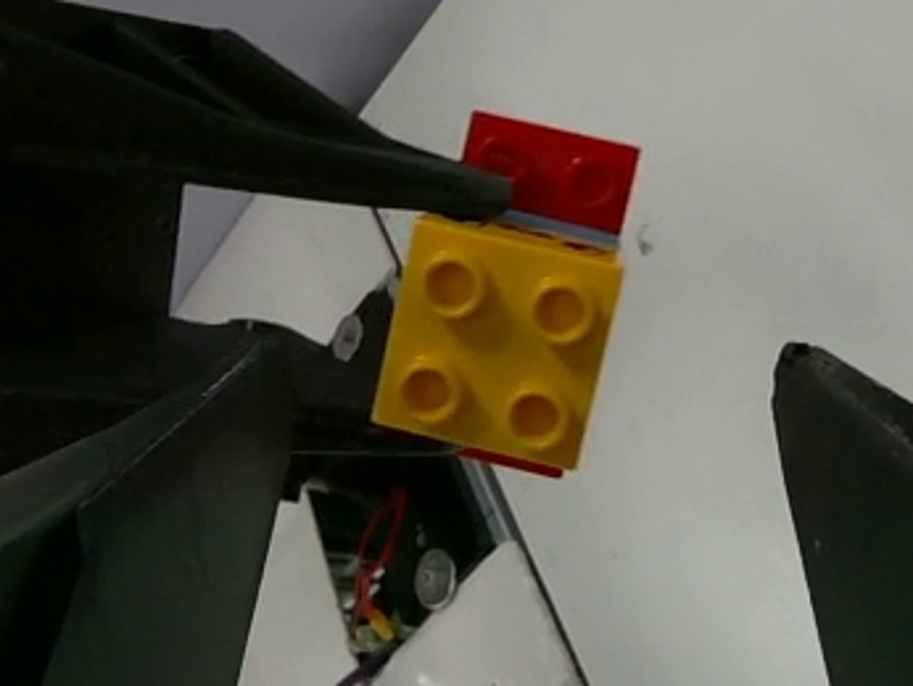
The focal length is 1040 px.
Prompt: Camera-to-yellow square brick at (505, 310) range? Round it.
Response: About 0.15 m

